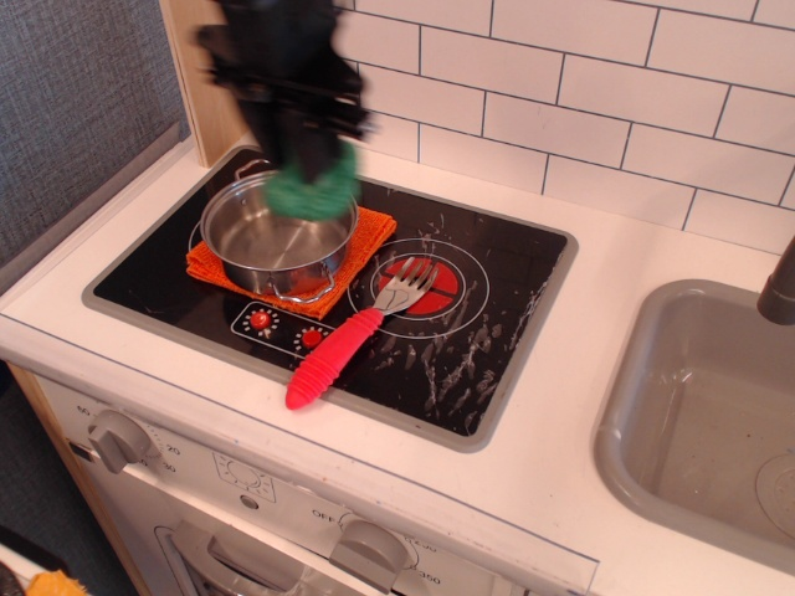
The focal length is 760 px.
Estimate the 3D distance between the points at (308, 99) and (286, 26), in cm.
3.5
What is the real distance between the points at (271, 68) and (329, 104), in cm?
3.1
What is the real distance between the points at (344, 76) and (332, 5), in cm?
4.1
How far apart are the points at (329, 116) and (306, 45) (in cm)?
3.4
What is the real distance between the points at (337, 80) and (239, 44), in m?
0.049
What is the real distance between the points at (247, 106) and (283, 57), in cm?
4.3
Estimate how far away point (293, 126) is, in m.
0.362
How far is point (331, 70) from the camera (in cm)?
34.2
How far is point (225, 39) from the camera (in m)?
0.370
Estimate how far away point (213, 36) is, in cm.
37.3
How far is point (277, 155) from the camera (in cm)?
40.4
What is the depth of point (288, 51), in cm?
34.1
